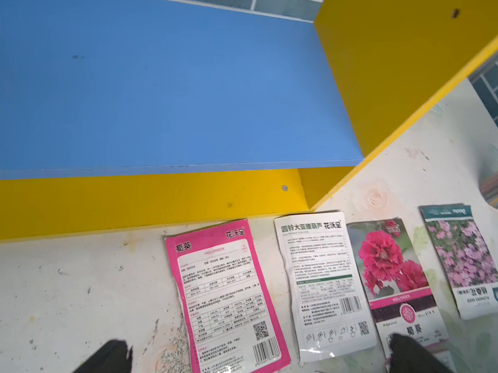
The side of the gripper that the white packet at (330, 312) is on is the right.
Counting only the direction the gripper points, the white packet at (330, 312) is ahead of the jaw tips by 19 cm.
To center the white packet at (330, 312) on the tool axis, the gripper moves 9 cm right and 21 cm down.
